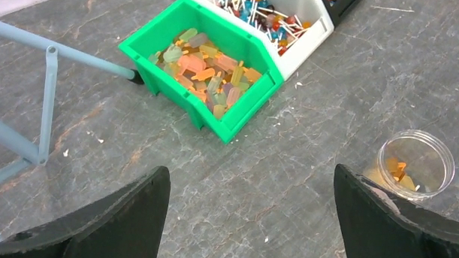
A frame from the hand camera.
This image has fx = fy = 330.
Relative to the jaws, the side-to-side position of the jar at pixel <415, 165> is 17 cm to the right.
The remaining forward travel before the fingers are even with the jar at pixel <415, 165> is 10 cm.
